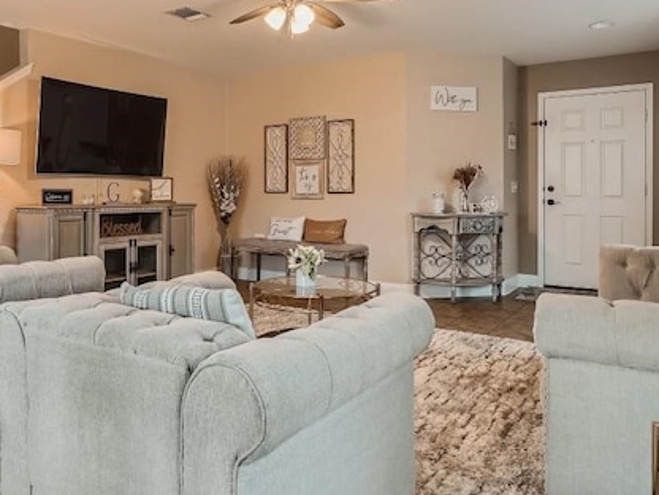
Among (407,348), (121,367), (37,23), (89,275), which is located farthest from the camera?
(37,23)

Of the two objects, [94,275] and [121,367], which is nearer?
[121,367]

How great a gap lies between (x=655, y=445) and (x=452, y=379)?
181 cm

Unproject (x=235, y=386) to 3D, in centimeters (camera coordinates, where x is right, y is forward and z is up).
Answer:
(-19, 116, -27)

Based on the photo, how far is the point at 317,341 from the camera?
1402 millimetres

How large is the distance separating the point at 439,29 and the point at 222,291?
13.5ft

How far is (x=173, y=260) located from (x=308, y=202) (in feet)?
5.41

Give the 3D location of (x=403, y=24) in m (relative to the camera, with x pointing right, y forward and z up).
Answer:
(0.62, 4.77, 1.87)

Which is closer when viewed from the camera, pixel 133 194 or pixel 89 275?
pixel 89 275

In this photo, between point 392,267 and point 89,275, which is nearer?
point 89,275

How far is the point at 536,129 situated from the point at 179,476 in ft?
19.8

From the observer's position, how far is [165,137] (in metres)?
6.03

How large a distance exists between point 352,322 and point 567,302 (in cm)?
77

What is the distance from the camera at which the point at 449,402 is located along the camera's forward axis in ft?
9.97

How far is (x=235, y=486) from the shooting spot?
1.19 m

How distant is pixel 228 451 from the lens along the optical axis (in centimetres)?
118

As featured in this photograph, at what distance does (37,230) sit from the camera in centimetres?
461

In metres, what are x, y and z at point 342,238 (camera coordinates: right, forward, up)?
(0.13, 6.19, 0.10)

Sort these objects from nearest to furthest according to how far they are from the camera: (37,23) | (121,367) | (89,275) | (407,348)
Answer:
(121,367)
(407,348)
(89,275)
(37,23)

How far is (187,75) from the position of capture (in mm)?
6296

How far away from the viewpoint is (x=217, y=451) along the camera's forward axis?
1194 millimetres

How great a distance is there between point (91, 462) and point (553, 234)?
5882 millimetres

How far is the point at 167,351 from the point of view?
1299mm
